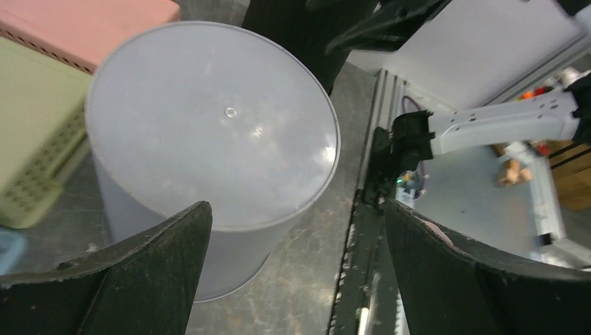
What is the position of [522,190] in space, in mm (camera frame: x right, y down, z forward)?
(593, 58, 797)

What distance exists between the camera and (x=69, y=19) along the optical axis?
1.405ft

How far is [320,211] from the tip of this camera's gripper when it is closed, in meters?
0.40

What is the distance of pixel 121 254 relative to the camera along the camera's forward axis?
82 millimetres

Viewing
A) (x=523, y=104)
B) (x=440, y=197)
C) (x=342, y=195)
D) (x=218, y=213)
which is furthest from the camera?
(x=440, y=197)

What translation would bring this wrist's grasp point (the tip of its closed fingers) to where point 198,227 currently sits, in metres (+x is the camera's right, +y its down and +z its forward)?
(-0.042, 0.007, -0.020)

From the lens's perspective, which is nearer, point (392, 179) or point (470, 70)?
point (392, 179)

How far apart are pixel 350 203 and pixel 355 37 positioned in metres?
0.35

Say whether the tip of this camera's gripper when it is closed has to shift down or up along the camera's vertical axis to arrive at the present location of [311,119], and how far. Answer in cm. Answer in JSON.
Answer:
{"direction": "up", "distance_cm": 6.1}

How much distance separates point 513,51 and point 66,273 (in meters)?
0.86

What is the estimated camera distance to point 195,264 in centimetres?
12.4

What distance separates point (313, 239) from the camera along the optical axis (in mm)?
513

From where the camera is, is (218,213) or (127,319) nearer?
(127,319)

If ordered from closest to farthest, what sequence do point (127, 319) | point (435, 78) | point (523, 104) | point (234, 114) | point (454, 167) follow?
point (127, 319), point (234, 114), point (523, 104), point (454, 167), point (435, 78)

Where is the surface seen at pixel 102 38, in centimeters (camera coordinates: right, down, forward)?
(-28.9, -18.9, 43.5)

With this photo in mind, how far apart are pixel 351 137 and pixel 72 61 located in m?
0.50

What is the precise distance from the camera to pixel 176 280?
0.11 meters

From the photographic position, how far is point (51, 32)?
1.346 ft

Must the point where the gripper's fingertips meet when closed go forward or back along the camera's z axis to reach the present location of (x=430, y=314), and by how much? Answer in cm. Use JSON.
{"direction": "back", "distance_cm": 5.3}

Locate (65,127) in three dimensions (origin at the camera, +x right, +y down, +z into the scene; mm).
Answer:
(-296, -52, 377)

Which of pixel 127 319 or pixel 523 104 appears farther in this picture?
pixel 523 104

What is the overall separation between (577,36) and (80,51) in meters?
0.91

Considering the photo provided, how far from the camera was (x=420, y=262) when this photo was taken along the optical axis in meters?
0.10

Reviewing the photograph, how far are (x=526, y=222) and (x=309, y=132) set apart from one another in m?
0.76

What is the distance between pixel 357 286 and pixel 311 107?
0.35 metres

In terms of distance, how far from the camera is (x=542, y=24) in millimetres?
621

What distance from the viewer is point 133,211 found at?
0.20 m
